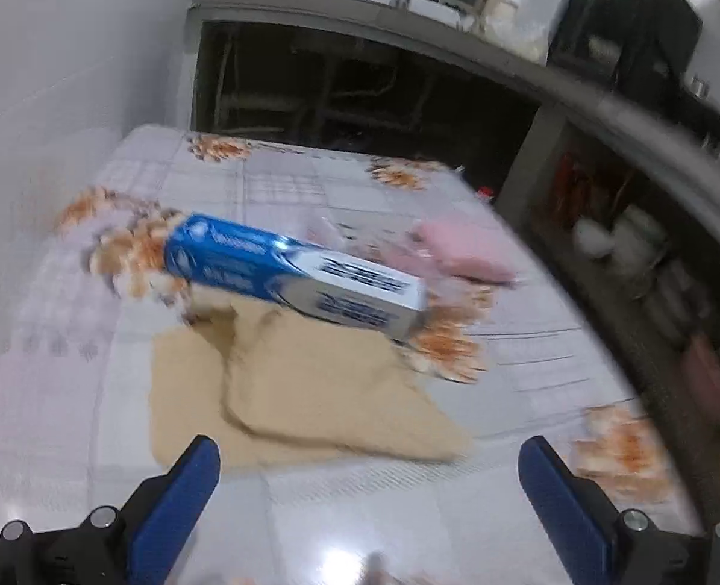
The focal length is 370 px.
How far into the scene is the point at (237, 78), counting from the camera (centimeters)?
about 119.9 centimetres

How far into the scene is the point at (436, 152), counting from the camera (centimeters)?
about 140.0 centimetres

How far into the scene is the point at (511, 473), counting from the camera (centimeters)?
about 21.5 centimetres

